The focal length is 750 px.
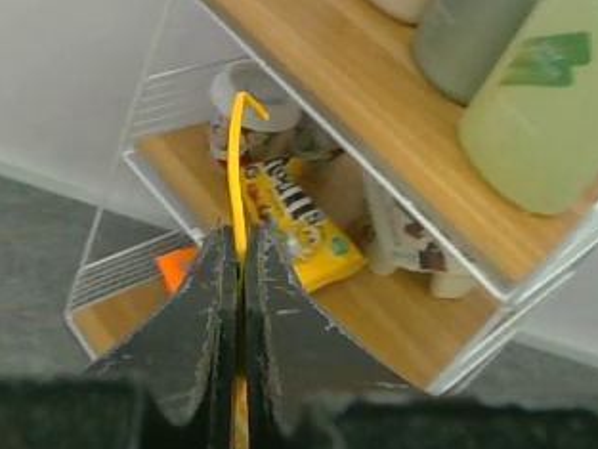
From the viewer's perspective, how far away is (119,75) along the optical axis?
0.78 m

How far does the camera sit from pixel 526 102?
406mm

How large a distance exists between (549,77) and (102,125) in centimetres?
55.7

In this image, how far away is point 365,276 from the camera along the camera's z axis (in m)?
0.59

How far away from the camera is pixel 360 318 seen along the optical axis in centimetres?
55.8

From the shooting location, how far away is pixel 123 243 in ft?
2.77

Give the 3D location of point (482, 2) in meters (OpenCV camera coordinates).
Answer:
(0.111, -0.135, 0.451)

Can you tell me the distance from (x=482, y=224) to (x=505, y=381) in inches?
22.23

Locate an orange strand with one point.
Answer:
(235, 172)

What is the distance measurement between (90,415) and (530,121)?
40.3cm

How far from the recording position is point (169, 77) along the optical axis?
58.4 centimetres

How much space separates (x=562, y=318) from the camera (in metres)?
0.99

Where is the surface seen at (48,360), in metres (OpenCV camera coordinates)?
(-0.241, 0.130, 0.721)

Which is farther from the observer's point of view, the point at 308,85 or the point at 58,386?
the point at 308,85

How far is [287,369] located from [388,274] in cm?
51.9

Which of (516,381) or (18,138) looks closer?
(18,138)

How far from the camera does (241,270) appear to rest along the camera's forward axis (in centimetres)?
12.3

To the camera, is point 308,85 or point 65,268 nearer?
point 308,85
